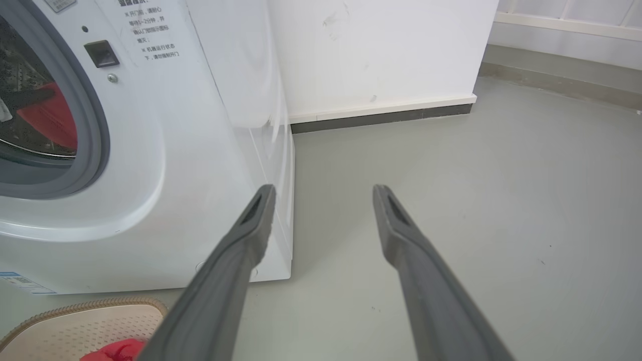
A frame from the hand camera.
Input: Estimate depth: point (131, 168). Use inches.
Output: approximately 12.6 inches
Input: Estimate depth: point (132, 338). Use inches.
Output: approximately 17.7 inches
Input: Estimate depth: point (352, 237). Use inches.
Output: approximately 24.1 inches
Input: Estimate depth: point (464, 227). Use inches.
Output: approximately 23.5 inches
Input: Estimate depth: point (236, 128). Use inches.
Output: approximately 11.0 inches
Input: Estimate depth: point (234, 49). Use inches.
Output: approximately 12.0 inches
